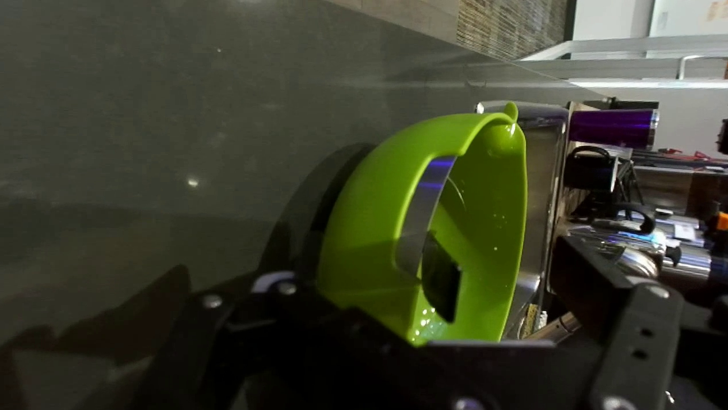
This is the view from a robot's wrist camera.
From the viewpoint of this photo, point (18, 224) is 0.136 meters away.
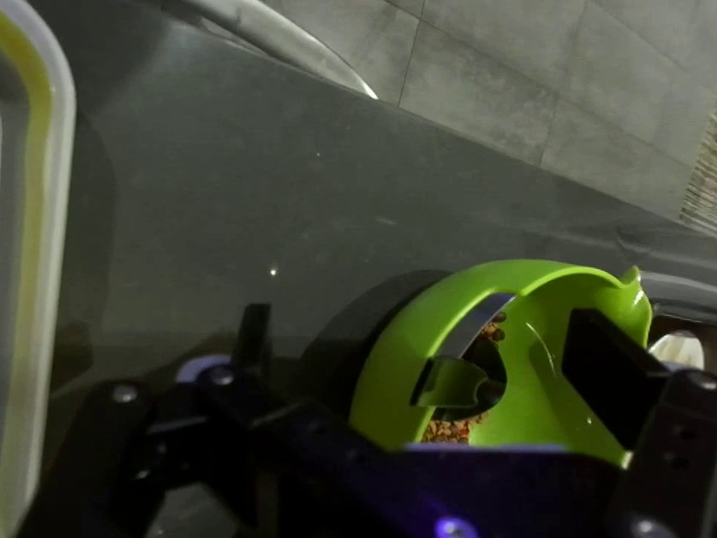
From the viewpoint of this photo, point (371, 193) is 0.299 meters away.
